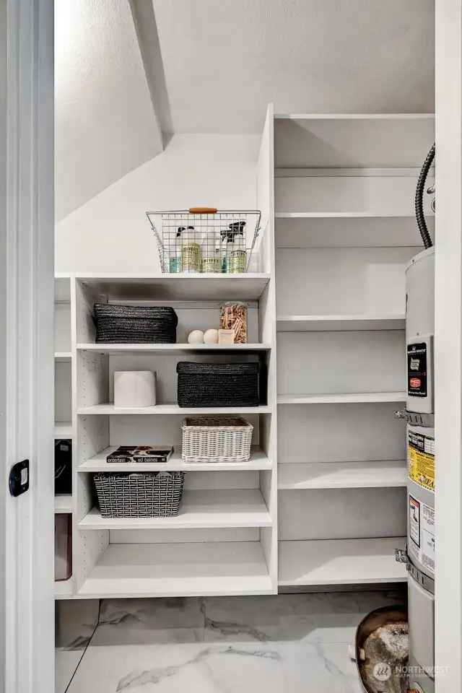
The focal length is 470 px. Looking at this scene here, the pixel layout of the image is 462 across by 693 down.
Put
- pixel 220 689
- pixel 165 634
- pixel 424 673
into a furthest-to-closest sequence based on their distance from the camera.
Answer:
1. pixel 165 634
2. pixel 220 689
3. pixel 424 673

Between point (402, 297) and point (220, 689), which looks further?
point (402, 297)

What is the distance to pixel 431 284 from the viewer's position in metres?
1.23

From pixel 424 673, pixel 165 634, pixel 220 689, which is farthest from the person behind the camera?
pixel 165 634

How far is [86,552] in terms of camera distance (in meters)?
1.77

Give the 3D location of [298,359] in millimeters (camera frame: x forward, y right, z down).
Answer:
(2107, 299, 59)

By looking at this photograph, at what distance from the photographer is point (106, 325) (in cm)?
175

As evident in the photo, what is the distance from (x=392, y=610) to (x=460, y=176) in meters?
1.70

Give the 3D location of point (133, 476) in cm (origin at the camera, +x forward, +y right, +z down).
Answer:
(177, -36, 49)

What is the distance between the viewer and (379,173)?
2096 millimetres

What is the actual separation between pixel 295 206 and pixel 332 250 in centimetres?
26

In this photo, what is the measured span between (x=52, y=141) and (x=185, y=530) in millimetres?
1703

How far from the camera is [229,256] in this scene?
71.9 inches

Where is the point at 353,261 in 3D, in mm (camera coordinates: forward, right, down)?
(2123, 547, -379)

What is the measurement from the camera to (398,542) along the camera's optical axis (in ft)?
6.73

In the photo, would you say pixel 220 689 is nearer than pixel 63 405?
Yes

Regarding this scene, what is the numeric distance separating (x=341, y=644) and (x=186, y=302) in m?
1.49

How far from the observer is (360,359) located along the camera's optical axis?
2.11 metres

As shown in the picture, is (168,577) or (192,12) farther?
(168,577)

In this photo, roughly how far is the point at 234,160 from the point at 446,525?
186cm

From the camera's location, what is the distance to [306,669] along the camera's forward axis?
1640 millimetres

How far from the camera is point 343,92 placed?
6.07 ft

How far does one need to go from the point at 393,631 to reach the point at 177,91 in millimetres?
2144
